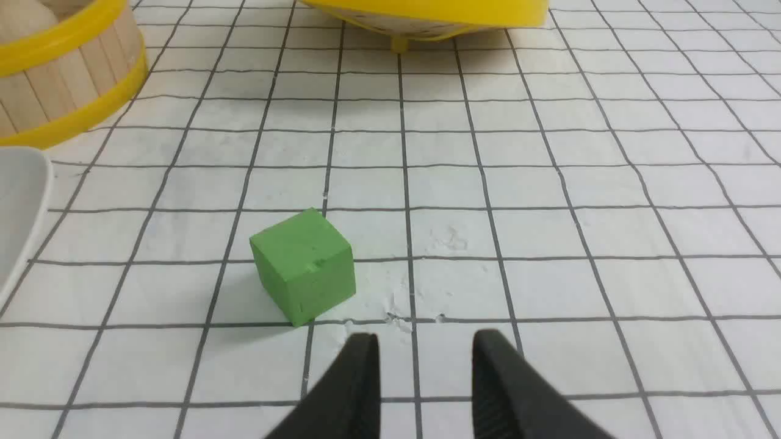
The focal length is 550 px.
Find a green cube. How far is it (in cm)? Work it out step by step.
Pixel: (302, 250)
Opposite edges: (283, 221), (329, 308)
Size in pixels = √((329 − 283)² + (308 − 221)²) = 98 px
Actual size ≈ 4.6 cm
Depth = focal length × actual size ÷ size in pixels = 550 × 4.6 ÷ 98 = 25.8 cm
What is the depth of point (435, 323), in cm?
25.9
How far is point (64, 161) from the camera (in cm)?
34.7
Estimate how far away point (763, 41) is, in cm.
47.3
